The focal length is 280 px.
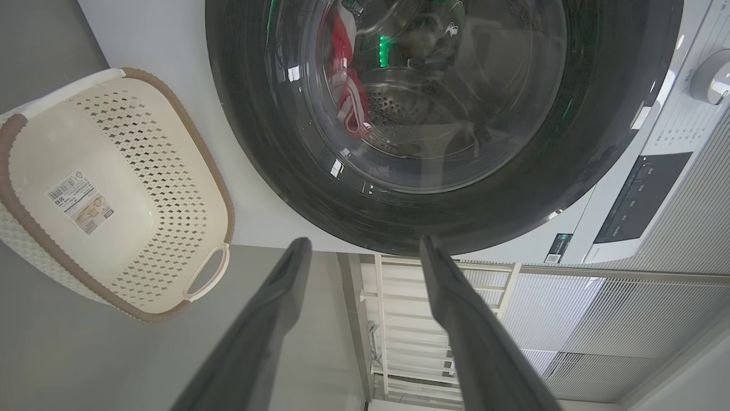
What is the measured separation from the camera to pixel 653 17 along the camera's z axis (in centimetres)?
23.4

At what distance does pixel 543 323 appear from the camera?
1.658 metres

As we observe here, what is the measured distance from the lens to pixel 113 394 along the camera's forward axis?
407mm

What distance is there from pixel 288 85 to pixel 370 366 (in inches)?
56.15

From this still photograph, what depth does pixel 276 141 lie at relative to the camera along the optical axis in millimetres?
357

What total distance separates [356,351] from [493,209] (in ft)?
4.006

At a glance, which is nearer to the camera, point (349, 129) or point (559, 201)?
point (559, 201)

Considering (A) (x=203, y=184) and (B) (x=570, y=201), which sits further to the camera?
(A) (x=203, y=184)

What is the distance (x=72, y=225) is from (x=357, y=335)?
117.6cm

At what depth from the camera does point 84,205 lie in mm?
360

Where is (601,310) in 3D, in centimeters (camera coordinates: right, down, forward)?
(135.0, 65.4, 154.6)

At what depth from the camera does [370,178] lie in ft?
1.327

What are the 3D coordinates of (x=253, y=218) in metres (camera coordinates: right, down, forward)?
(-0.201, 0.039, 0.498)

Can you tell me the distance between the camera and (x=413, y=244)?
408 mm

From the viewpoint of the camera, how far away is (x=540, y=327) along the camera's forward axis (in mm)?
1685

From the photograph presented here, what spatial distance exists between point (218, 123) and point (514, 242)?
0.489 m

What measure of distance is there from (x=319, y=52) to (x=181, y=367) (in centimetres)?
64.7

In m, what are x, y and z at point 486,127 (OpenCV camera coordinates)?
(0.174, -0.100, 0.402)

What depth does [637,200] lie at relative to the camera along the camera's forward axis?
383 millimetres

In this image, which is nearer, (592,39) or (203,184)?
(592,39)

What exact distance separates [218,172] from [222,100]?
0.150 meters
